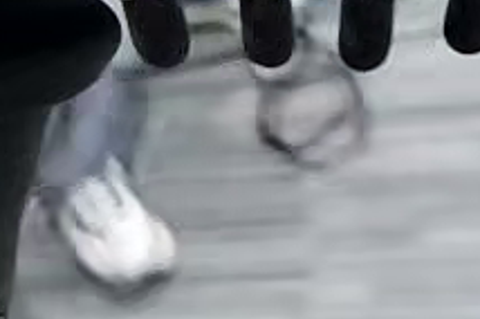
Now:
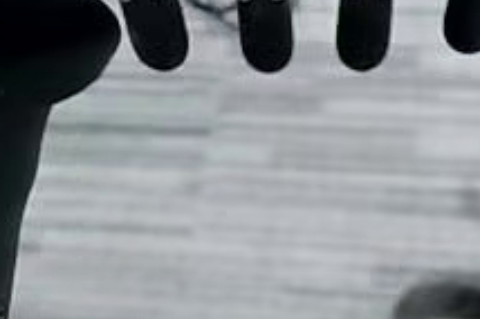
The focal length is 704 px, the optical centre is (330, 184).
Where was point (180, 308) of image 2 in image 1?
out of view
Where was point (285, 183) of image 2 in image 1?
out of view
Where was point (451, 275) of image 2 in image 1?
out of view
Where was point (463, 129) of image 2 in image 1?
out of view
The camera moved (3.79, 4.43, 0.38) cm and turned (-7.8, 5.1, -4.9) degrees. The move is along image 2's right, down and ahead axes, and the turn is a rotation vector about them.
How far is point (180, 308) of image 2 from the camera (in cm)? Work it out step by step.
Match in image 1: out of view, so can't triangulate
Estimated depth ≈ 69.2 cm
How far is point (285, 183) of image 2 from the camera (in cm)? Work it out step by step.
Match in image 1: out of view, so can't triangulate
Estimated depth ≈ 74.6 cm
